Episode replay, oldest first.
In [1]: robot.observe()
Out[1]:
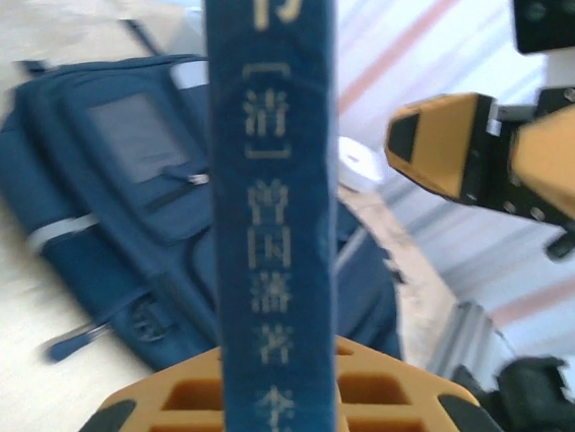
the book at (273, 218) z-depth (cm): 4.6
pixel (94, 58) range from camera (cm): 46.7
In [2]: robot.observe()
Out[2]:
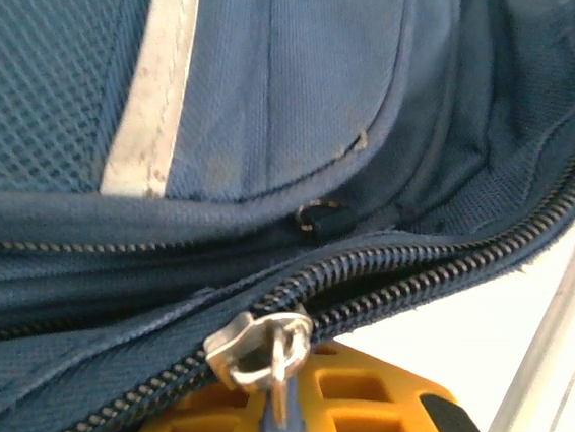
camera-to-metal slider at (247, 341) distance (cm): 6.0
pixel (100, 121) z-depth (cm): 8.4
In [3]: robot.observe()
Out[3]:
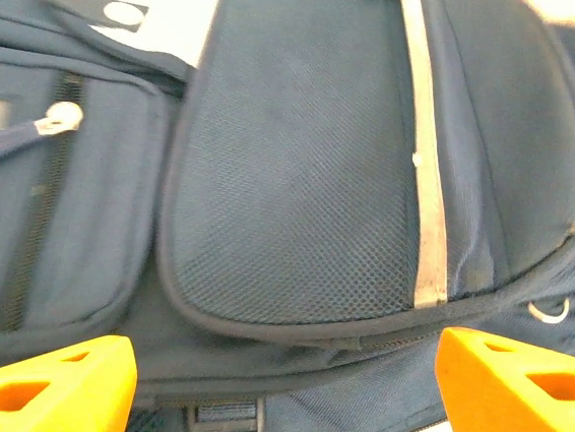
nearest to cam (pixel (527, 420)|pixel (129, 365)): pixel (527, 420)
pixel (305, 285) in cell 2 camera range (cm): 6.7
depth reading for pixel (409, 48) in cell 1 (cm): 72.9
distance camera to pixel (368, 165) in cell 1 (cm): 72.4
